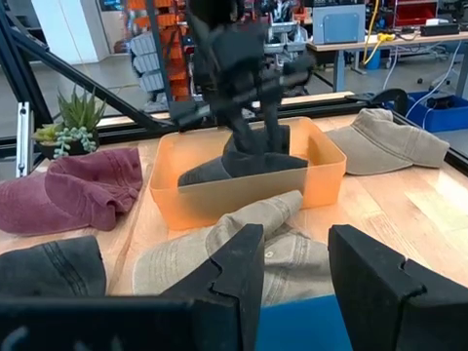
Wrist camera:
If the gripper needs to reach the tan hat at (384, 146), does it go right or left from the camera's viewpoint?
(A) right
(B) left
A
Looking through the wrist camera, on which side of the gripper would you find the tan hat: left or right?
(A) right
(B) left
A
